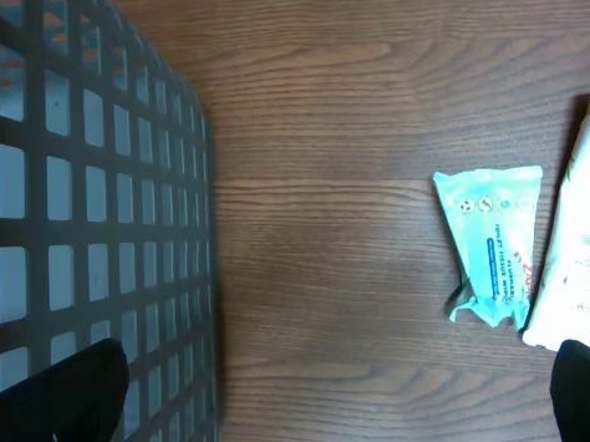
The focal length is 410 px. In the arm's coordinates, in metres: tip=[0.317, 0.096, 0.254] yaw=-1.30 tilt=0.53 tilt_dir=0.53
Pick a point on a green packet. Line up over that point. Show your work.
Green packet: pixel (487, 197)
Going straight down, the gripper lands at: (375, 275)
Error right in the picture ≈ 0.088 m
Error up in the picture ≈ 0.065 m
Picture right, in the arm's axes = (cos(yaw), sin(yaw)) = (cos(-1.30), sin(-1.30)) = (0.267, -0.964)
Picture up, in the arm's axes = (-sin(yaw), cos(yaw)) = (0.964, 0.267)
Move = error right * picture right + error up * picture up = 0.088 * (0.267, -0.964) + 0.065 * (0.964, 0.267) = (0.086, -0.067) m
New position = tip + move = (0.317, 0.096) + (0.086, -0.067) = (0.403, 0.029) m
Length of the move = sqrt(0.086^2 + (-0.067)^2) = 0.109 m
Lined up before moving (within 0.02 m)? 0.109 >= 0.02, so no
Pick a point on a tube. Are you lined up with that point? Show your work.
Tube: pixel (584, 311)
Going straight down, the gripper lands at: (375, 275)
Error right in the picture ≈ 0.160 m
Error up in the picture ≈ -0.023 m
Picture right, in the arm's axes = (cos(yaw), sin(yaw)) = (cos(-1.30), sin(-1.30)) = (0.267, -0.964)
Picture up, in the arm's axes = (-sin(yaw), cos(yaw)) = (0.964, 0.267)
Move = error right * picture right + error up * picture up = 0.160 * (0.267, -0.964) + (-0.023) * (0.964, 0.267) = (0.021, -0.160) m
New position = tip + move = (0.317, 0.096) + (0.021, -0.160) = (0.338, -0.064) m
Length of the move = sqrt(0.021^2 + (-0.160)^2) = 0.161 m
Lined up (within 0.02 m)? 0.161 >= 0.02, so no
